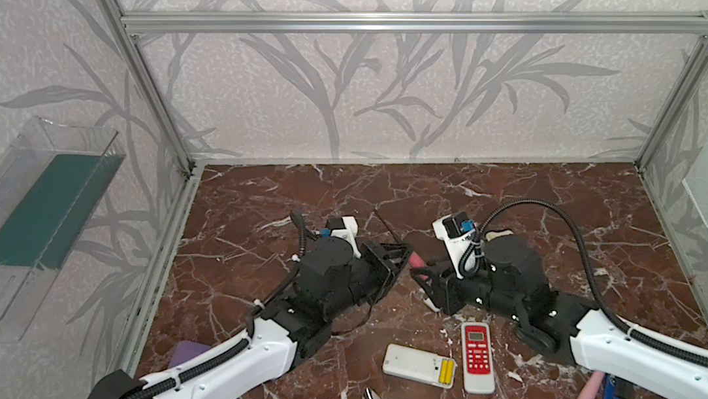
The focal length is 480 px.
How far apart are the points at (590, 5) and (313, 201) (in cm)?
74.1
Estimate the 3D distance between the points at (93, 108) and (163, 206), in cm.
33.3
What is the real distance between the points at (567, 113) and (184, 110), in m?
0.937
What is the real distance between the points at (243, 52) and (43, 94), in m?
0.388
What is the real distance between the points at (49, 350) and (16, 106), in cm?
40.0
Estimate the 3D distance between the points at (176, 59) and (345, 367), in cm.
74.7
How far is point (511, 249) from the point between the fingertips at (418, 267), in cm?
21.3
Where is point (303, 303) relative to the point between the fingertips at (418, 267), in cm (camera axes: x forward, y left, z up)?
-14.4, 16.7, -3.1
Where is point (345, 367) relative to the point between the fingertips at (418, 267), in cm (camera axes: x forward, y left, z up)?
10.2, 13.4, -20.2
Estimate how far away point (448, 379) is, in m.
0.882
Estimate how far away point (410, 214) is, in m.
1.149
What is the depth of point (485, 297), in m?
0.696
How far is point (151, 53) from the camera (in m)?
1.039
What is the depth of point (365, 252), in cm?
73.5
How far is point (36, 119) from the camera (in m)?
0.773
